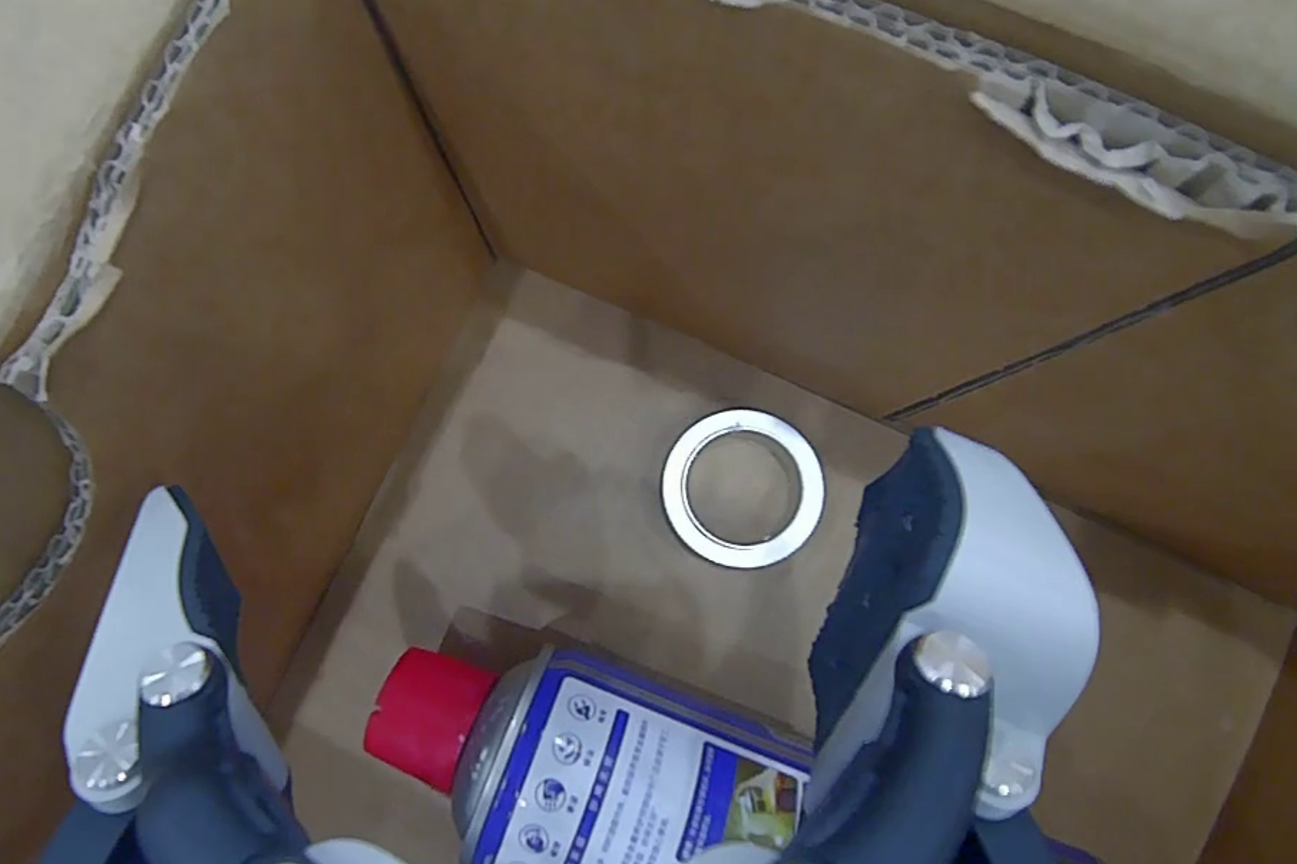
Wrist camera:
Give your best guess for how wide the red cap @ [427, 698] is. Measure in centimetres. 2.7
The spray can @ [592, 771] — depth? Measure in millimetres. 159
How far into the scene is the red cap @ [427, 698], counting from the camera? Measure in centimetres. 18.2
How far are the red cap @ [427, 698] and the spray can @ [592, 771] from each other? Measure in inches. 2.0
